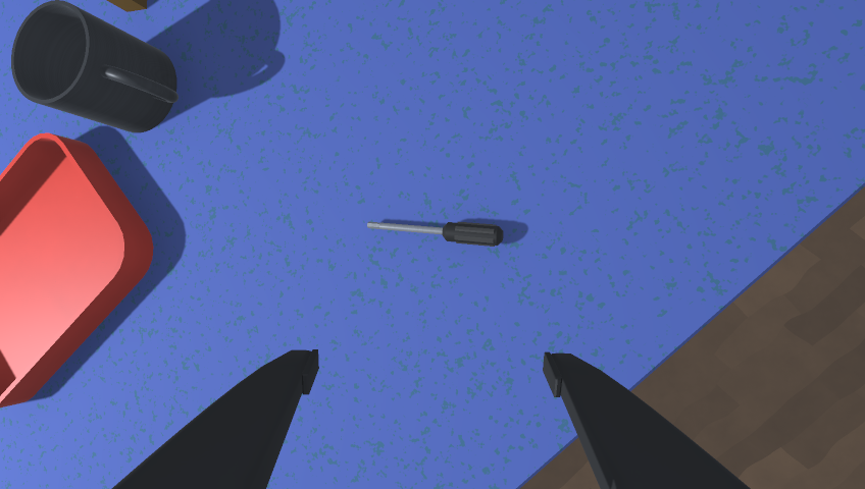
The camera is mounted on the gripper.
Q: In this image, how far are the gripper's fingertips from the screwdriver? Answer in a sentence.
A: Right now, the screwdriver is 20.1 centimetres from the gripper tips.
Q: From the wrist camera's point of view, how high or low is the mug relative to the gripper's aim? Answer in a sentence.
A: To bring the jaws onto the mug vertically in the wrist view, the gripper should travel 8.9 centimetres up.
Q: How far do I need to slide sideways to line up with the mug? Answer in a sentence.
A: To line the gripper up with the mug, it needs to move 24.8 centimetres left.
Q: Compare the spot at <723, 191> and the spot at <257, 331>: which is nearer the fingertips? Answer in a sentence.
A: For the spot at <723, 191> versus the spot at <257, 331>, the item nearer the tool tip is the spot at <723, 191>.
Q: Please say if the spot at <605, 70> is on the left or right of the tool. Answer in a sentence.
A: To line up with the spot at <605, 70>, the gripper must shift right.
